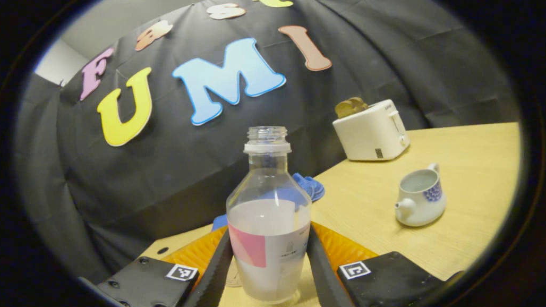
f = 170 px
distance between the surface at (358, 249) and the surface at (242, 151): 507 mm.
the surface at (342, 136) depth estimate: 561 mm.
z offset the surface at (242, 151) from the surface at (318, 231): 439 mm.
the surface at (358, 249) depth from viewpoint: 84 mm.
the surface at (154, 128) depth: 506 mm.
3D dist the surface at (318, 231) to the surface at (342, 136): 507 mm.
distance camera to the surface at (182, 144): 526 mm.
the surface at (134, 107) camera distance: 492 mm.
